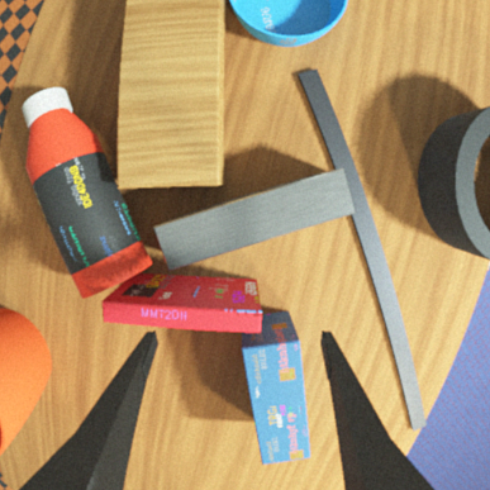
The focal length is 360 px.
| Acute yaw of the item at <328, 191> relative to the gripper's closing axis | 16° |
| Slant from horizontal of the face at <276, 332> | 90° |
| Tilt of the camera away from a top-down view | 10° |
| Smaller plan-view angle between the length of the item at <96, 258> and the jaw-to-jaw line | 67° |
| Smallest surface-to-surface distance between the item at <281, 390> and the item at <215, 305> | 1.3 cm |
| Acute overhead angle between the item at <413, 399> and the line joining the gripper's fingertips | 69° |
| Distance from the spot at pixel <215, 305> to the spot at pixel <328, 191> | 8.2 cm |
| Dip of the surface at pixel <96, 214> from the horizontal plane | 37° |
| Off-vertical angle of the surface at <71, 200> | 77° |
